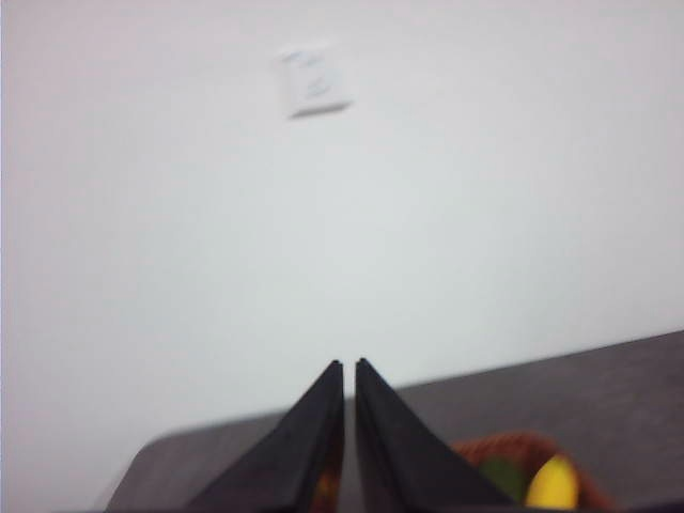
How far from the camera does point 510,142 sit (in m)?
0.747

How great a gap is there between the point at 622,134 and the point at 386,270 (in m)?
0.431

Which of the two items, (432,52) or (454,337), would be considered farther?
(454,337)

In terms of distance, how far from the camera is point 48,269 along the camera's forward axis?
69.4 cm

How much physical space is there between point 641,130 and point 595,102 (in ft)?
0.304

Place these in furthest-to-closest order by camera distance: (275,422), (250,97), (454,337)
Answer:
1. (454,337)
2. (275,422)
3. (250,97)

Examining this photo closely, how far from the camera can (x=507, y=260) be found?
2.544 feet

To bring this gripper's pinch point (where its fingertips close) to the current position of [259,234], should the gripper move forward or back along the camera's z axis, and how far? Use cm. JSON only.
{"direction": "forward", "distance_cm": 59.8}

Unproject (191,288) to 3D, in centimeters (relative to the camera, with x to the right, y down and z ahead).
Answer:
(-23.5, 4.6, 72.0)

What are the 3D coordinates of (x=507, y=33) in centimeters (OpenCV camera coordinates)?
(23.2, -33.1, 72.2)

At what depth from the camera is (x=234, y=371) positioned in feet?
2.458

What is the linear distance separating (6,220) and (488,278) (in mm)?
712

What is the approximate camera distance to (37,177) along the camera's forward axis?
0.677m

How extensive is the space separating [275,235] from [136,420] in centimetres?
35.4

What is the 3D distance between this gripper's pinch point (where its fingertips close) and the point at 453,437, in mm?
568

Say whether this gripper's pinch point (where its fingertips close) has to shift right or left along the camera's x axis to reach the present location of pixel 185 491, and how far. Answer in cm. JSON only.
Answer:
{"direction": "left", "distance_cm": 20.8}

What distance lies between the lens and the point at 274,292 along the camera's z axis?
28.98 inches

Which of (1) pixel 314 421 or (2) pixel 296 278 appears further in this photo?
(2) pixel 296 278

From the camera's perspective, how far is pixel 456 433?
0.642 metres

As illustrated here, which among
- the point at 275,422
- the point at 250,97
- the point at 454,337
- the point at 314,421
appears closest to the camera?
the point at 314,421

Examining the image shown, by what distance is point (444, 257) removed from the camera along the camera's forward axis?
76.1 cm

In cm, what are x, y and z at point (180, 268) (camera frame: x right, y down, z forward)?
(-25.0, 1.7, 71.5)

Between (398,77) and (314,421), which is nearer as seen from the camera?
(314,421)

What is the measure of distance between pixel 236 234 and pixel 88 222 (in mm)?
206

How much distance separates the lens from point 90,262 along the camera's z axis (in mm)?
699

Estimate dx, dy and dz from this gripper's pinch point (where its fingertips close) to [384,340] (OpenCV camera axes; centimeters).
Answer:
(5.3, 10.3, 64.9)

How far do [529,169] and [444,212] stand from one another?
150mm
